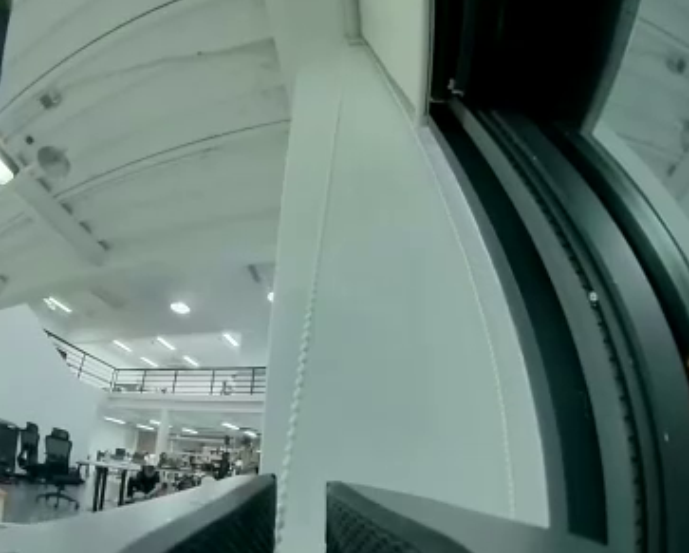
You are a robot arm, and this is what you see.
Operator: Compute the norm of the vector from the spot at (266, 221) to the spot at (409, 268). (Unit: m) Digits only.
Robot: 1.81
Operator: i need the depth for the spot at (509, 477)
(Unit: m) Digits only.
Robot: 0.18
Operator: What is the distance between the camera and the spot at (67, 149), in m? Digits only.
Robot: 1.24
